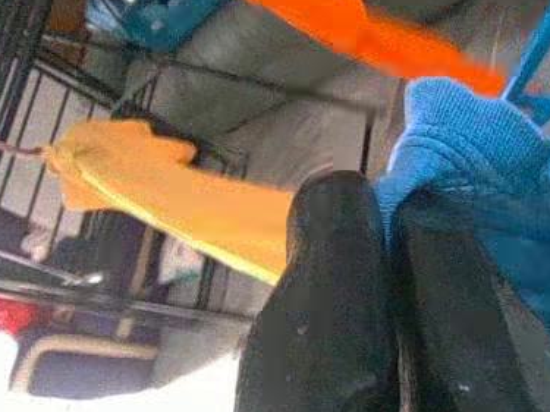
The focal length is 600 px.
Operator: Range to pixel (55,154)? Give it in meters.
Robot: Roughly 0.767 m.
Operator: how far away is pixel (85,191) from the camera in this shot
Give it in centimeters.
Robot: 78.6 cm or so.
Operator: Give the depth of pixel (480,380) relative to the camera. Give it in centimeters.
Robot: Approximately 5.8 cm.
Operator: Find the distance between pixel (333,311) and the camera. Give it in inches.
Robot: Roughly 2.5 in.
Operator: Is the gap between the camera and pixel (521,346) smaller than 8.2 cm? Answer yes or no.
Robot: yes
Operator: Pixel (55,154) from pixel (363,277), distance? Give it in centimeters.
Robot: About 75.7 cm.
